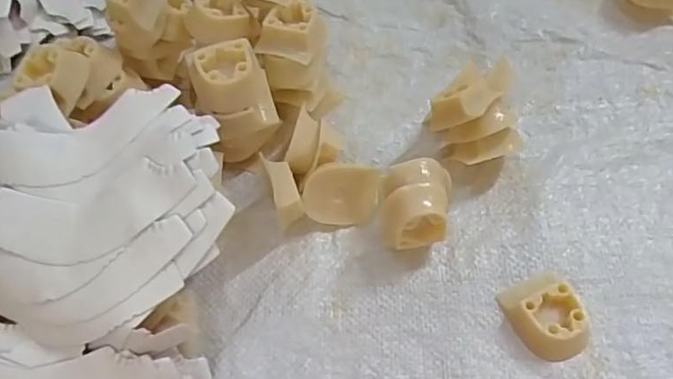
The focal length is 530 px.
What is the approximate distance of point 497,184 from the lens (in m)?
0.348

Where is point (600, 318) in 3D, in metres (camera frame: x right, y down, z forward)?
(0.150, 0.073, 0.297)

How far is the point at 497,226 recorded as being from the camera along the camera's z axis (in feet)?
1.085

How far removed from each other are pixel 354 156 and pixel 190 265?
14.8 centimetres

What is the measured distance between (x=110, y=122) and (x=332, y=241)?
14.4cm

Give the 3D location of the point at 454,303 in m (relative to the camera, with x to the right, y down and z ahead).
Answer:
(0.068, 0.067, 0.306)

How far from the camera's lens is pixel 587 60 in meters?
0.387

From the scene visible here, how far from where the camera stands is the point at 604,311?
299 mm

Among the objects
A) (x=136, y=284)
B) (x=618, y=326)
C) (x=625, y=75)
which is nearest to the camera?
(x=136, y=284)

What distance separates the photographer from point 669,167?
34.4cm

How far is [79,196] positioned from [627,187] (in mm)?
323

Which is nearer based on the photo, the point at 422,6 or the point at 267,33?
the point at 267,33

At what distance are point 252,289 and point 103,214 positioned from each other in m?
0.099

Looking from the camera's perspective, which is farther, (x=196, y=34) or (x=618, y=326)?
(x=196, y=34)

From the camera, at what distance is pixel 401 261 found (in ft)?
1.057

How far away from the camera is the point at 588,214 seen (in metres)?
0.329

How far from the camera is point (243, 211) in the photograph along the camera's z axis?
35.3cm

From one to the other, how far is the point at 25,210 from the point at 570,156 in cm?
32.4

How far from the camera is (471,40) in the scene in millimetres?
414

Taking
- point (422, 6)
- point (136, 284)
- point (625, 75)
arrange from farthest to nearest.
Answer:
1. point (422, 6)
2. point (625, 75)
3. point (136, 284)

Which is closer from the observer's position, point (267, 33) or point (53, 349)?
point (53, 349)

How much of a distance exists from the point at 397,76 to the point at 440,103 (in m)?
0.095

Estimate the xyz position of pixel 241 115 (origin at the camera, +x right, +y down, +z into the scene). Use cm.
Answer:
(-5.4, -4.2, 30.3)
